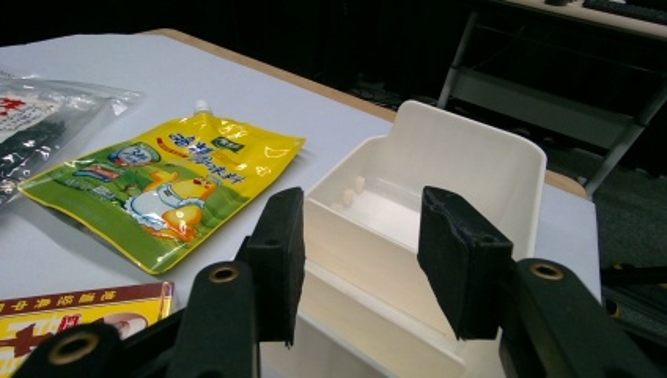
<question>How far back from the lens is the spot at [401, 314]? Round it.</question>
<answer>9 in, roughly.</answer>
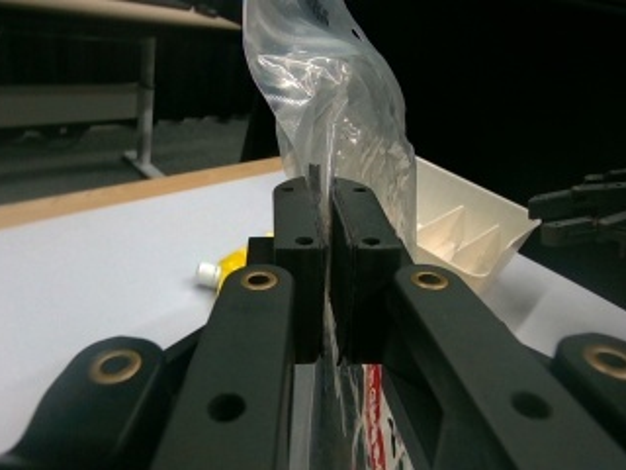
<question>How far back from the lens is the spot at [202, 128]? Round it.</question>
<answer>102 in, roughly.</answer>
